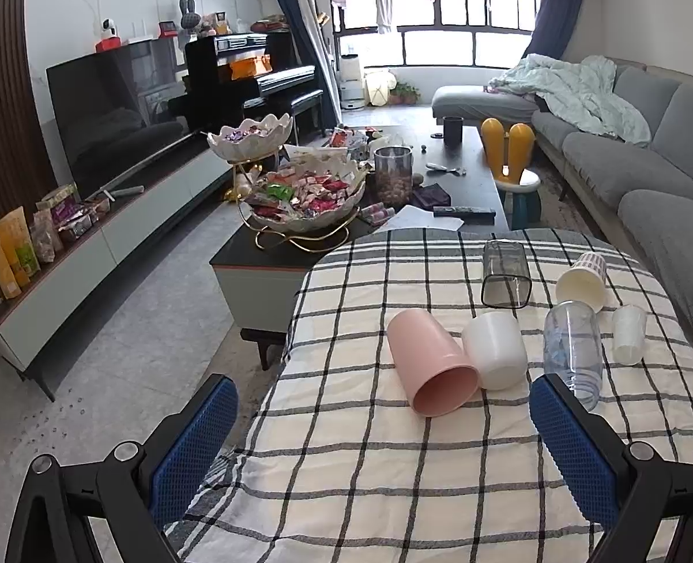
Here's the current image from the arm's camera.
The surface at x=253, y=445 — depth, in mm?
332 millimeters
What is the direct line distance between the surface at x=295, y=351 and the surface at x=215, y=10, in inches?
118.2 inches
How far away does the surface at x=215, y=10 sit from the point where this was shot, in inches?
82.8 inches
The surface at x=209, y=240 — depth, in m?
1.757 meters
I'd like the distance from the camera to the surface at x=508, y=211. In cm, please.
154.4 centimeters
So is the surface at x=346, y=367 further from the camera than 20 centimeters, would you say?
Yes
